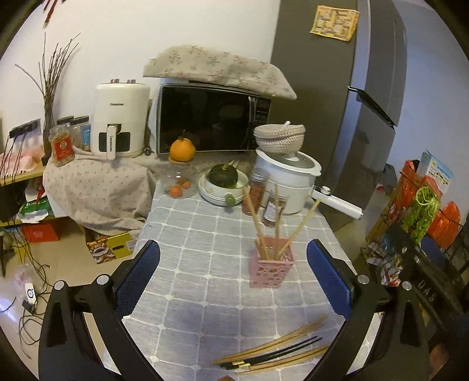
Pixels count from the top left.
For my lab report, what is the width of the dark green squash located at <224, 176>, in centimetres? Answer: My estimate is 10.2 centimetres.
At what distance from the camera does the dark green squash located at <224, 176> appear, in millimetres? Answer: Its depth is about 591 millimetres.
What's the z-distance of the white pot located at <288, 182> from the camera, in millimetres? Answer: 536 millimetres, roughly.
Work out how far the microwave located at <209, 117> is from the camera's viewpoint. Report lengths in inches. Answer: 24.2 inches.
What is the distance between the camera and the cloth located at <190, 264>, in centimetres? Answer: It's about 39.0 centimetres away.
